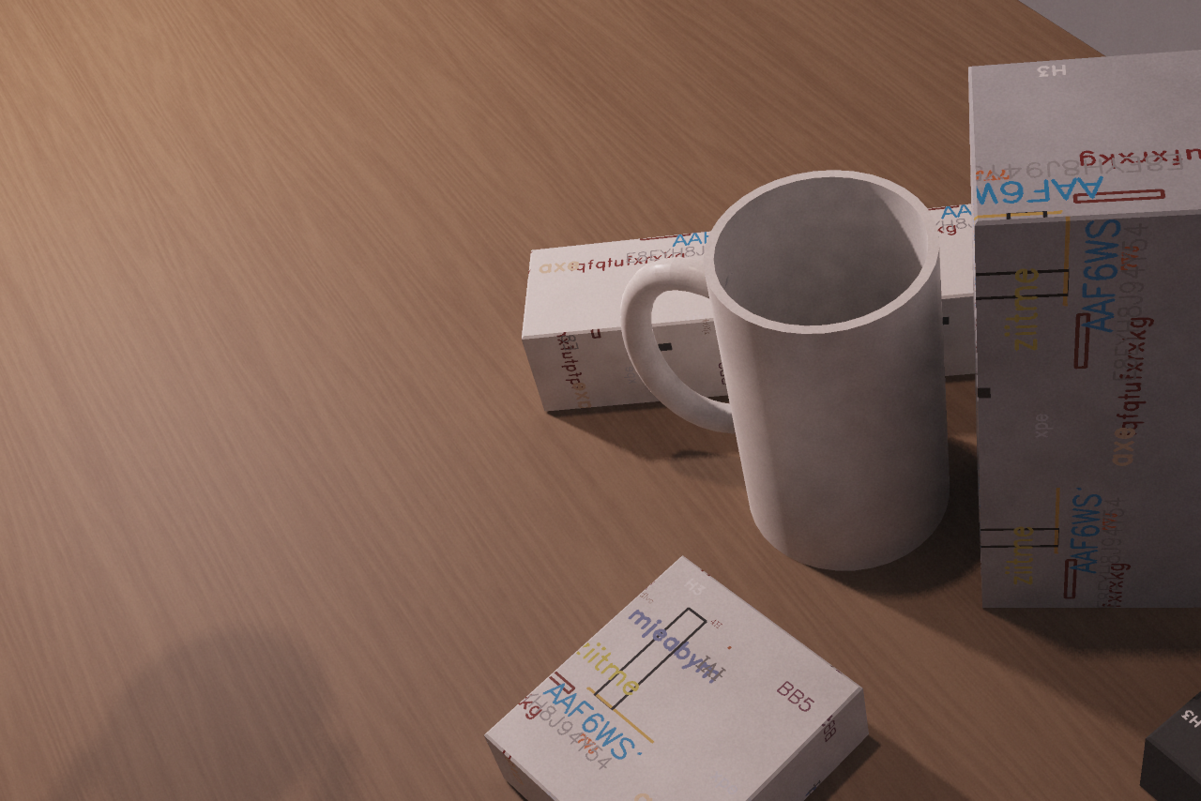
Prompt: Between the spot at (251, 297) and the mug at pixel (819, 389), which is at greater depth?
Response: the spot at (251, 297)

Prompt: Between the spot at (1045, 88) and the spot at (905, 673), which is at greater depth?
Response: the spot at (905, 673)

Prompt: How far into the scene is the box at pixel (682, 707), counting from the camera (cm)?
Response: about 46.2 centimeters

